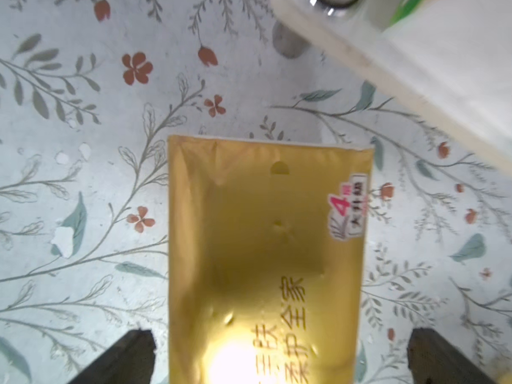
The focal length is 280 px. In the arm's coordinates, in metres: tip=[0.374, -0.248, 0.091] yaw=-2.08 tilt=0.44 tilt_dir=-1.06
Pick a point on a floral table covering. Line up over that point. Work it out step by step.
Floral table covering: at (84, 44)
Where the gripper would land: (257, 258)
Gap right in the picture ~ -0.086 m
Gap up in the picture ~ 0.112 m
Picture right, in the arm's axes = (cos(yaw), sin(yaw)) = (cos(-2.08), sin(-2.08)) = (-0.487, -0.873)
Picture up, in the arm's axes = (-sin(yaw), cos(yaw)) = (0.873, -0.487)
Move = gap right * picture right + gap up * picture up = -0.086 * (-0.487, -0.873) + 0.112 * (0.873, -0.487) = (0.140, 0.021) m
New position = tip + move = (0.374, -0.248) + (0.140, 0.021) = (0.514, -0.227) m
Distance to move = sqrt(0.140**2 + 0.021**2) = 0.142 m
Lined up to begin with (within 0.02 m)? 0.142 >= 0.02, so no
